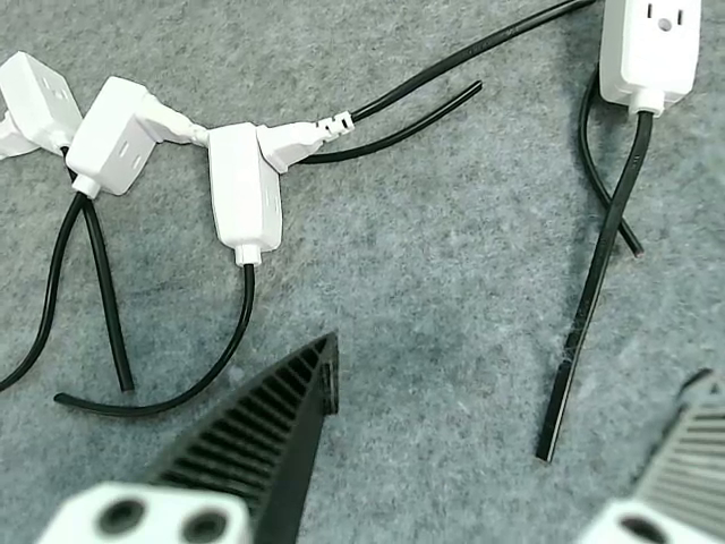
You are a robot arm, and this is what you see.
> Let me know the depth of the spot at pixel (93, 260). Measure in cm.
23.9 cm
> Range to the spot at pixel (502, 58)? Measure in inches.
8.7 in
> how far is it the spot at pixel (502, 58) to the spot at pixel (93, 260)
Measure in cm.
20.5 cm
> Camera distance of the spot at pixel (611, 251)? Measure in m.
0.178 m
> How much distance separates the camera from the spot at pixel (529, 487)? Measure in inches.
6.5 in
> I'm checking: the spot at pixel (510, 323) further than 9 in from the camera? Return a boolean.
false
